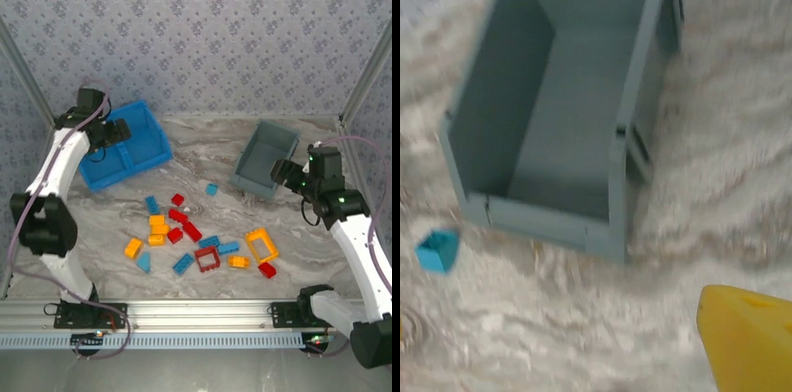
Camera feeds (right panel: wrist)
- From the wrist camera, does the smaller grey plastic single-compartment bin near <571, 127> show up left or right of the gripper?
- Right
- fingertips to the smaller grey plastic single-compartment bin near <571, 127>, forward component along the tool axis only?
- 29 centimeters
